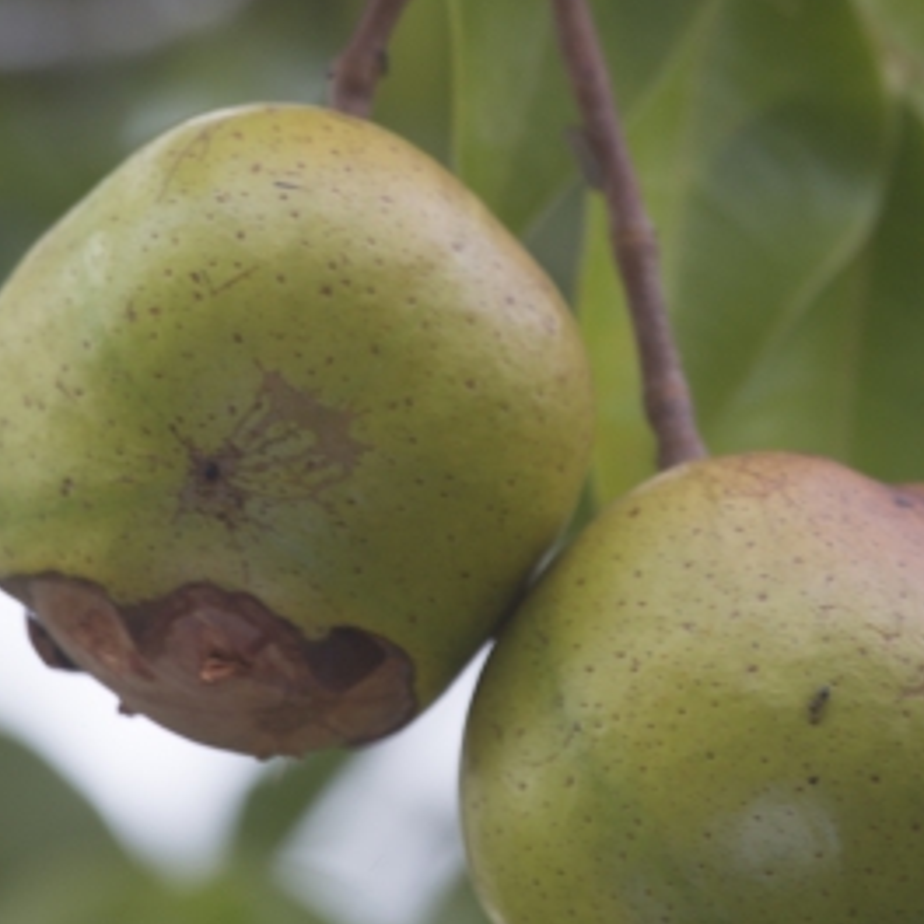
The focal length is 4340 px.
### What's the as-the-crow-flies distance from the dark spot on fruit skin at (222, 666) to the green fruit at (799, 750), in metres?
Around 0.056 m, point to point.

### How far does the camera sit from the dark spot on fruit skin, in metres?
About 0.413 m from the camera.

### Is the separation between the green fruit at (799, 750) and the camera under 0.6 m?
Yes.

